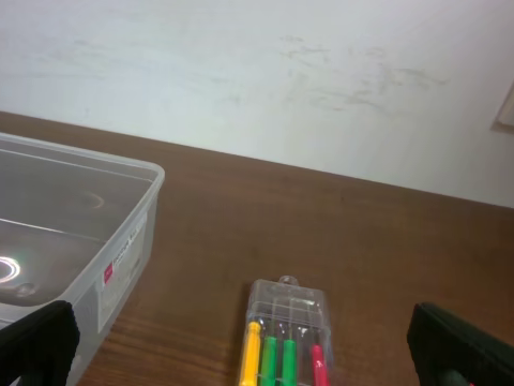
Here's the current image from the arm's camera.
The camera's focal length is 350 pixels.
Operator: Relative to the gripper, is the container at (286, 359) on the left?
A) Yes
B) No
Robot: B
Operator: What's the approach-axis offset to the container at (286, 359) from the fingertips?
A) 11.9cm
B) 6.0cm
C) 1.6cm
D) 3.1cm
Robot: A
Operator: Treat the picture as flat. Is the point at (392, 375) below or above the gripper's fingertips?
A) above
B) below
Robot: B
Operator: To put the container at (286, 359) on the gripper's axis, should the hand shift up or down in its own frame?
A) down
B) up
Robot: A
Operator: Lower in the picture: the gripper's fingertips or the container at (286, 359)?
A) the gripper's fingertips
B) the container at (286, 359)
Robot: B
